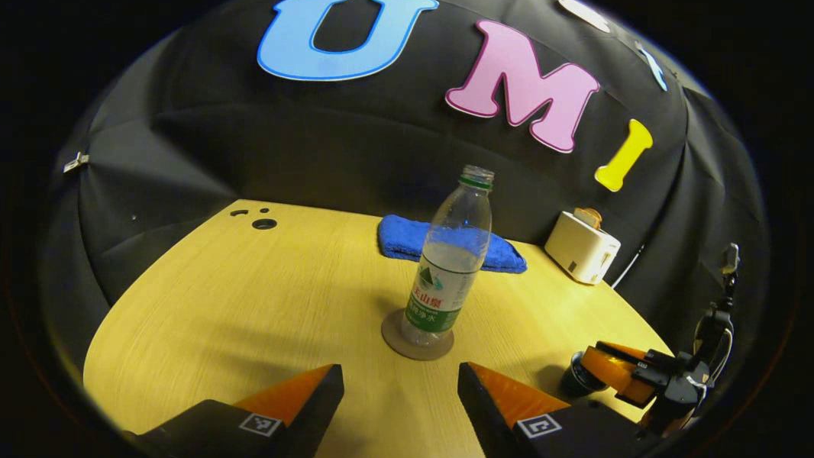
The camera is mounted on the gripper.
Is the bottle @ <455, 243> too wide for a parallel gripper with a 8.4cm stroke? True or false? False.
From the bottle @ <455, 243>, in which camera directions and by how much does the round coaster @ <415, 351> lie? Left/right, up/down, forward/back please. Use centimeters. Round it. 3 left / 13 down / 6 forward
